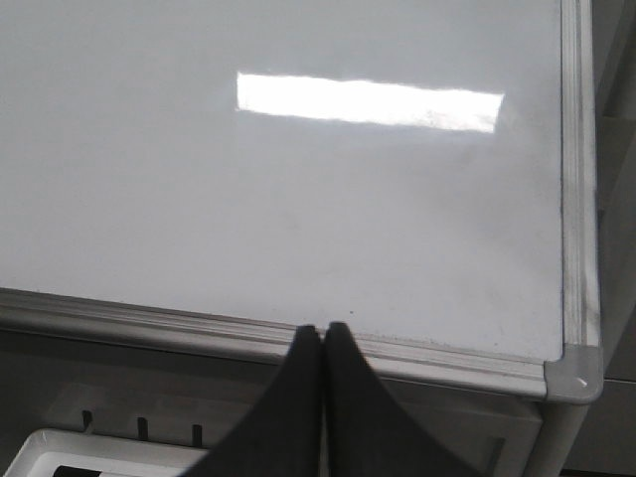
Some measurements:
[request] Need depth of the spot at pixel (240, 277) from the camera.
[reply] Approx. 27.4 cm.
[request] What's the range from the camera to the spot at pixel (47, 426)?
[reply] Approx. 36.7 cm.
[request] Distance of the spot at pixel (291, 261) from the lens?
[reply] Approx. 27.7 cm.
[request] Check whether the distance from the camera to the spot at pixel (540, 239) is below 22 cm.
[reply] Nope.
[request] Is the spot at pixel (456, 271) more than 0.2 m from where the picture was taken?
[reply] Yep.
